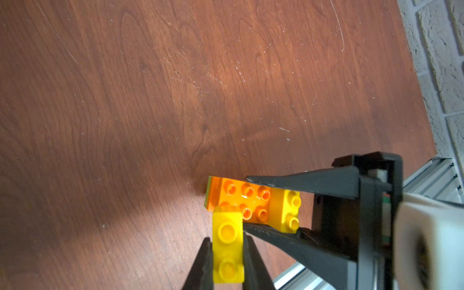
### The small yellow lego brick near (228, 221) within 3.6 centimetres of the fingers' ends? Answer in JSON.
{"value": true}

